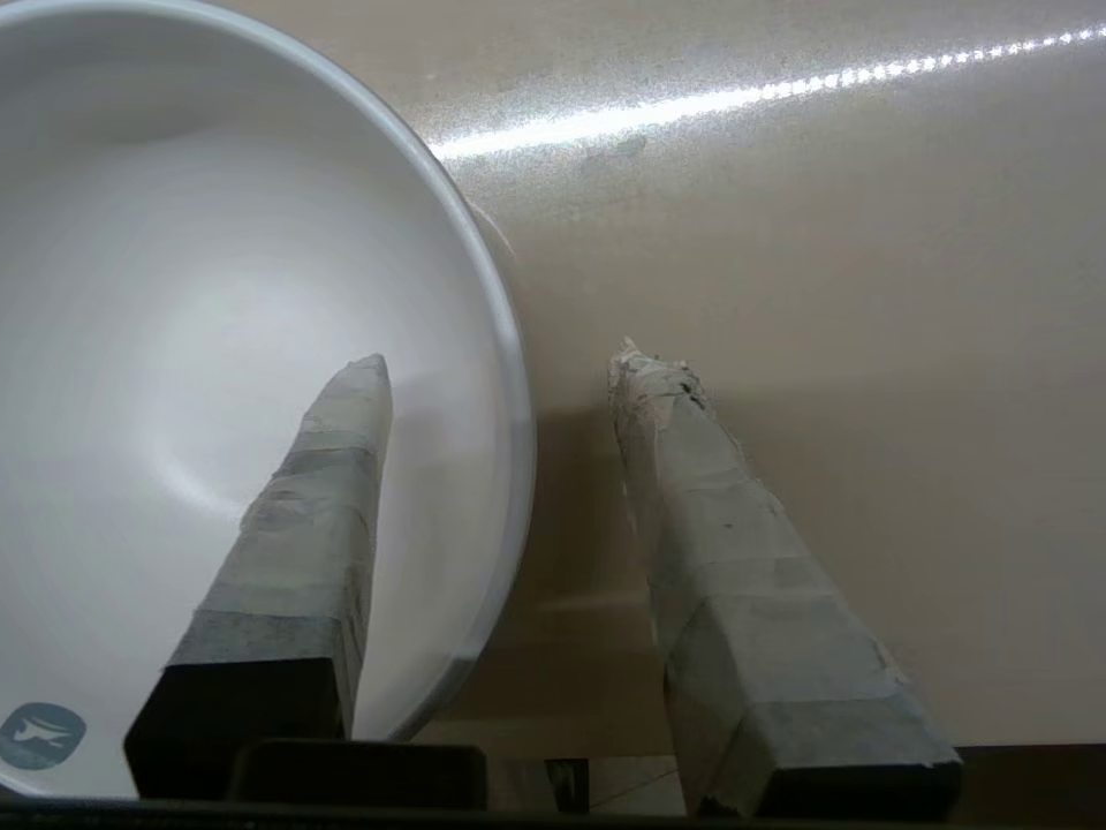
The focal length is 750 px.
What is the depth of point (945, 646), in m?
0.15
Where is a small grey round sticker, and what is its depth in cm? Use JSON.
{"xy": [40, 733], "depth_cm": 11.8}
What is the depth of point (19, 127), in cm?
10.8
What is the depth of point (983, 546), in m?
0.14
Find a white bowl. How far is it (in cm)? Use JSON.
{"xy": [122, 220], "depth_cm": 12.9}
